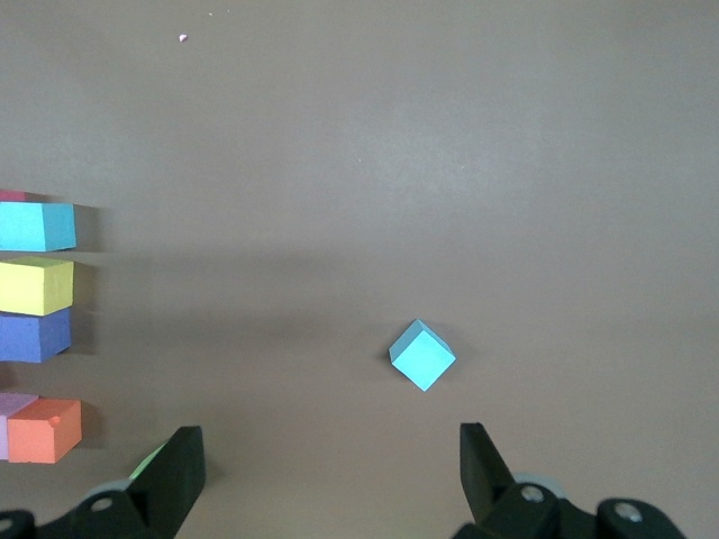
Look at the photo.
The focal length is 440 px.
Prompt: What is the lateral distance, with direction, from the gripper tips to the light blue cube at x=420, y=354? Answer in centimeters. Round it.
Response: right: 9 cm

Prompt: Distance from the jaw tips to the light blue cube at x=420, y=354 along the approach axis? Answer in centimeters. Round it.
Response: 39 cm

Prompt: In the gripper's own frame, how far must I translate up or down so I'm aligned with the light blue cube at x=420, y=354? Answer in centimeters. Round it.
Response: down: 9 cm

